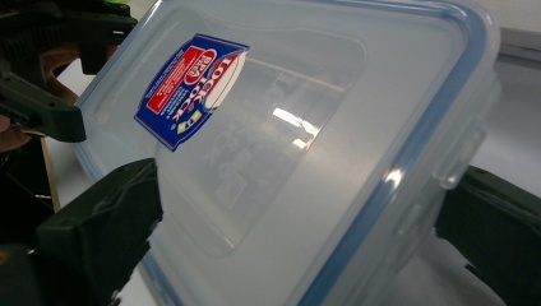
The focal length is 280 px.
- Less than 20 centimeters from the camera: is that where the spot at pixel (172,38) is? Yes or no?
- yes
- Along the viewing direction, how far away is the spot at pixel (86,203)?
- The spot at pixel (86,203) has a depth from the camera of 6.2 centimeters.
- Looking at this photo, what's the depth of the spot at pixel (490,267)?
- The z-distance from the camera to the spot at pixel (490,267) is 6.9 centimeters.
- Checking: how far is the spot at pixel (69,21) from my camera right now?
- The camera is separated from the spot at pixel (69,21) by 18.8 centimeters.
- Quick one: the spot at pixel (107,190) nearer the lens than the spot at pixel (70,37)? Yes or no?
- yes
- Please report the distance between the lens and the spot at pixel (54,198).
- The range from the camera to the spot at pixel (54,198) is 28.1 centimeters.
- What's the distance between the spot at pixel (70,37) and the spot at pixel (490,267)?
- The actual distance between the spot at pixel (70,37) and the spot at pixel (490,267) is close to 25.4 centimeters.
